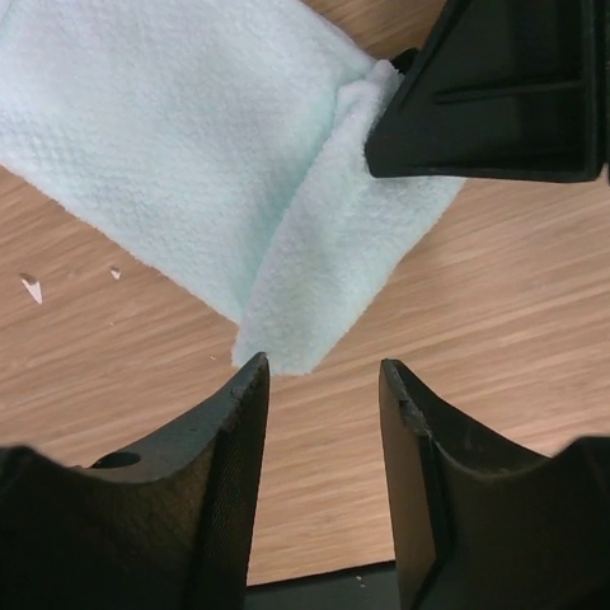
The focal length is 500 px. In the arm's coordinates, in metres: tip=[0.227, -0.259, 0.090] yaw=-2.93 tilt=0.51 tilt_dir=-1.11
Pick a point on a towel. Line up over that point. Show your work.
Towel: pixel (198, 127)
Where the gripper would land: (347, 304)
Gap right in the image ~ -0.058 m
Gap up in the image ~ 0.065 m
Image right, in the arm's axes = (cos(yaw), sin(yaw)) = (cos(-2.93), sin(-2.93)) = (-0.978, -0.210)
Image up, in the arm's axes = (-sin(yaw), cos(yaw)) = (0.210, -0.978)
Move = gap right * image right + gap up * image up = -0.058 * (-0.978, -0.210) + 0.065 * (0.210, -0.978) = (0.070, -0.051) m
New position = tip + move = (0.227, -0.259) + (0.070, -0.051) = (0.297, -0.310) m
Distance to move = sqrt(0.070**2 + (-0.051)**2) = 0.087 m
Lined up to begin with (within 0.02 m)? 0.087 >= 0.02, so no
